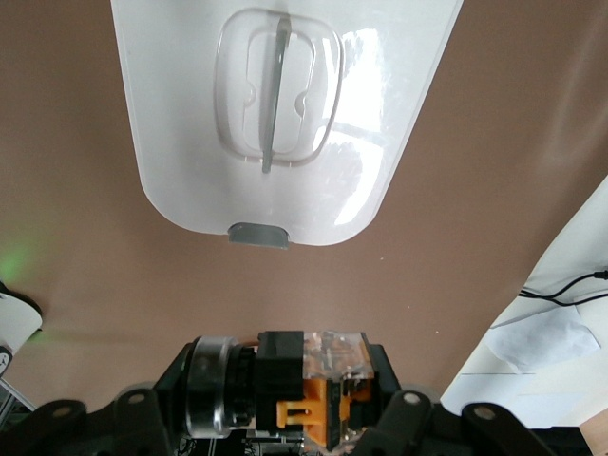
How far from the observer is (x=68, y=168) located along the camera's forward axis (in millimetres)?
512

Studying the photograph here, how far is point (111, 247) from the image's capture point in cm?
62.3

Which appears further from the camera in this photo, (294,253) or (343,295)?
(343,295)

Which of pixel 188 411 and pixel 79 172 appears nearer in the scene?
pixel 188 411

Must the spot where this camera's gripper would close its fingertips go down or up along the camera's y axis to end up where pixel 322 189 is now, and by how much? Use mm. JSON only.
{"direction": "up", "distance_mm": 103}

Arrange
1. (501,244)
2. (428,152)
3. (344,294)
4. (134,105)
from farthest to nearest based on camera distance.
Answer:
1. (344,294)
2. (501,244)
3. (428,152)
4. (134,105)

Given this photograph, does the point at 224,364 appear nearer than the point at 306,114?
Yes

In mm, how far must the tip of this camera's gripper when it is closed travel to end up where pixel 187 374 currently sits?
48

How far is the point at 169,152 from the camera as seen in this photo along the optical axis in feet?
1.070

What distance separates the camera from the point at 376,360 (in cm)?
13.7

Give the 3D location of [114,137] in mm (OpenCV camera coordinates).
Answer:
(-253, -124, 480)

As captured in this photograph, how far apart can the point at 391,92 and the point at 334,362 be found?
23.5cm

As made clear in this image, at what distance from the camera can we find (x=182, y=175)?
0.343m

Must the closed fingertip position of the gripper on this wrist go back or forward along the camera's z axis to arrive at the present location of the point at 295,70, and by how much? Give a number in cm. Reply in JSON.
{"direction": "forward", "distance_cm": 11.5}

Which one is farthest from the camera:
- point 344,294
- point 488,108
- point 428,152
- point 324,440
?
point 344,294

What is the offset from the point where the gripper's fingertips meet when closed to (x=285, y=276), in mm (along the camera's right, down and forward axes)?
(-30, 21, 518)

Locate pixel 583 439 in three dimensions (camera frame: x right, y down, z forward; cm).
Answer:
(92.7, 69.5, 122.8)

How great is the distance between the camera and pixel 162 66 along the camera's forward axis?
10.86 inches

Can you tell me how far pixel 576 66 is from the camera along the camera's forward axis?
426 millimetres

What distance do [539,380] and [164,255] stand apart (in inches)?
40.75

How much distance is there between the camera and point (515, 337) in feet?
2.783

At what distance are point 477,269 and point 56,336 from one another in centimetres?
89.6

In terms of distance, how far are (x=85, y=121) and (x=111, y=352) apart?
612mm

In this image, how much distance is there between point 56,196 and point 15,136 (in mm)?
99

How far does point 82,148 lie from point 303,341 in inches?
19.29

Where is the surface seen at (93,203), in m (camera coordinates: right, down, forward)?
(-0.325, -0.043, 0.556)

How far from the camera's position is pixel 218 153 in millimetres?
327
